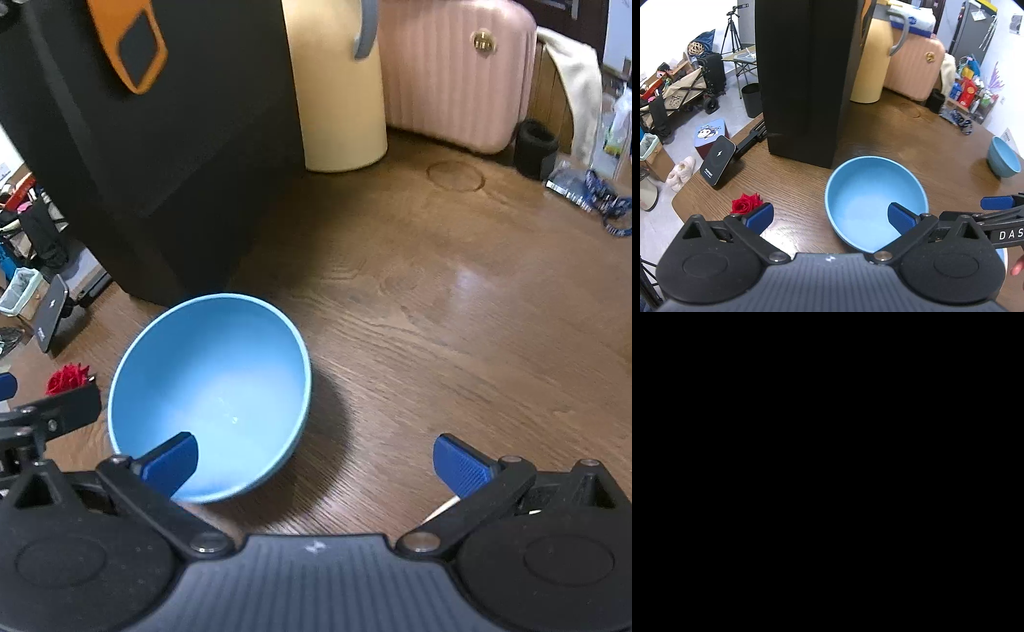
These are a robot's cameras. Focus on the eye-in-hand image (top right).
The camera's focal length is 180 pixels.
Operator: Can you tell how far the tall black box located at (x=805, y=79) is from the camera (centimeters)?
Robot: 21.3cm
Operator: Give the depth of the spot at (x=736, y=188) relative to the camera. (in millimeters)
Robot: 299mm
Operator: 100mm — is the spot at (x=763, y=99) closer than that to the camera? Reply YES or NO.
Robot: NO
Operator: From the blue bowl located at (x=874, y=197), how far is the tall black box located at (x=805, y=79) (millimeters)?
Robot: 214mm
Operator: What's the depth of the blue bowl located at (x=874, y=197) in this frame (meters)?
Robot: 0.297m
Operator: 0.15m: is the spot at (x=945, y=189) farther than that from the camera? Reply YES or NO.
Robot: YES
